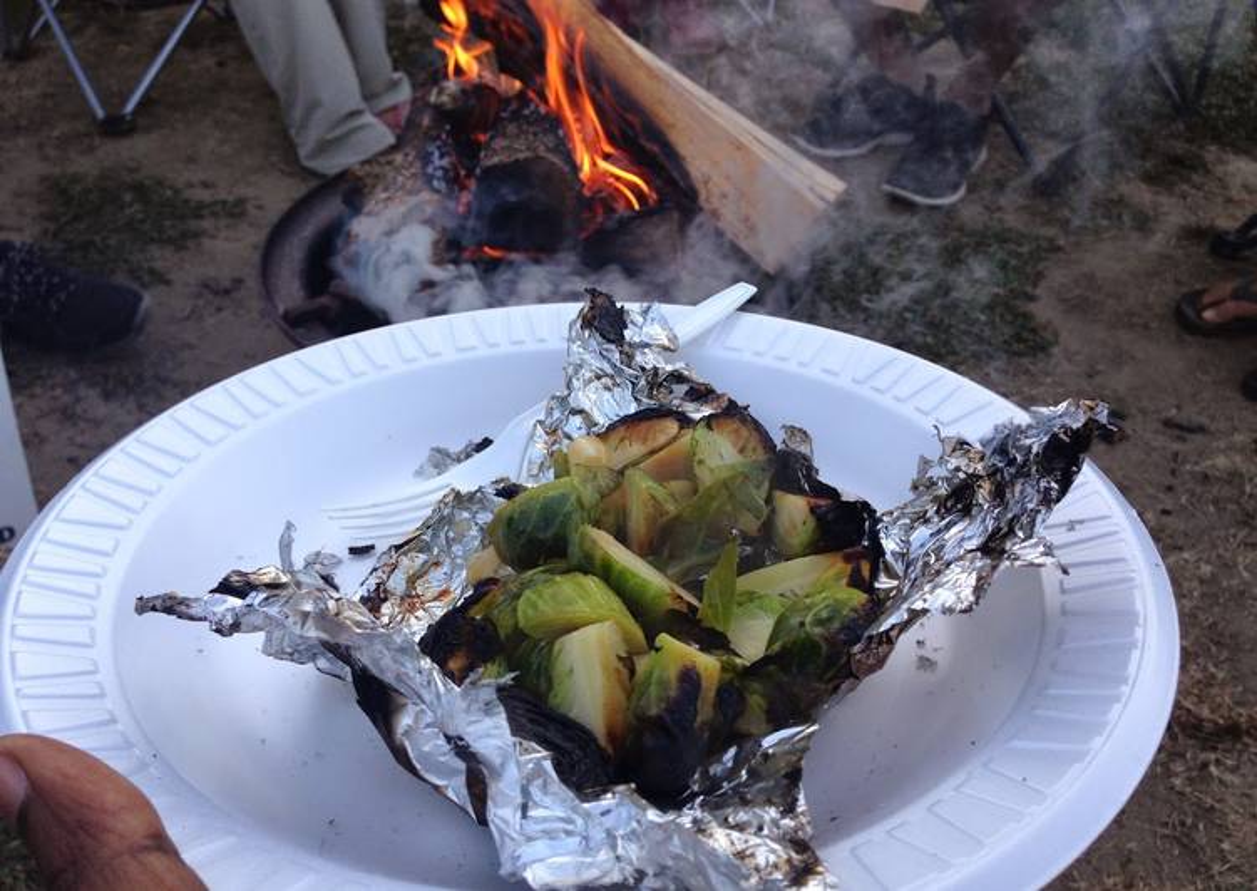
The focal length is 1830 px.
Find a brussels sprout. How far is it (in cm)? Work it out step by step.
Position in the image: (670, 717)
Edge pixels: (656, 799), (683, 643)
Apparent size = sqrt((683 - 656)**2 + (799 - 643)**2) = 158 px
Actual size ~ 3.2 cm
Distance from the camera = focal length * actual size / apparent size = 1830 * 3.2 / 158 = 37.1 cm
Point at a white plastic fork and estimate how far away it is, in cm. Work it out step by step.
Position in the image: (504, 446)
Edge pixels: (350, 540), (755, 288)
Apparent size = sqrt((755 - 350)**2 + (540 - 288)**2) = 477 px
Actual size ~ 12.0 cm
Distance from the camera = focal length * actual size / apparent size = 1830 * 12.0 / 477 = 46.0 cm
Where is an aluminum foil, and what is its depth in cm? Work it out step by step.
Position in the image: (732, 784)
Edge pixels: (143, 610), (1067, 489)
Apparent size = sqrt((1067 - 143)**2 + (610 - 489)**2) = 932 px
Actual size ~ 19.4 cm
Distance from the camera = focal length * actual size / apparent size = 1830 * 19.4 / 932 = 38.1 cm
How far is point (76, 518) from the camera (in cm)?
42.5
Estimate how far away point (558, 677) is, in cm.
38.1
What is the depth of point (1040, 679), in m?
0.397
